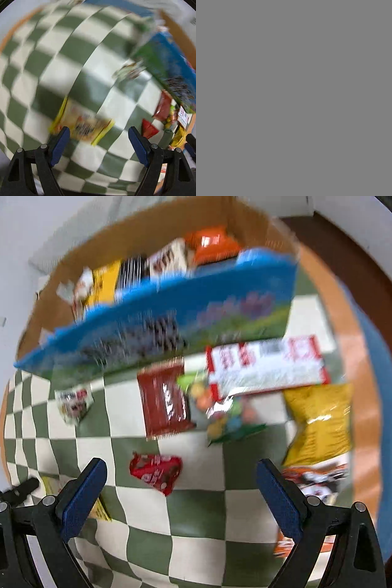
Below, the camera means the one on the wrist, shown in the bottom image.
- how long is the thing, the dark red pack located at (165, 399)
Answer in inches. Reply in plain English.
- About 3.6 inches, I think.
- Estimate how far from the lens the dark red pack located at (165, 399) is. Answer in inches. Reply in plain English.
- The depth is 9.4 inches.
- Looking at this photo, is the small red packet located at (157, 470) or the cardboard box located at (176, 326) farther from where the picture was taken? Reply in plain English.
- The small red packet is further.
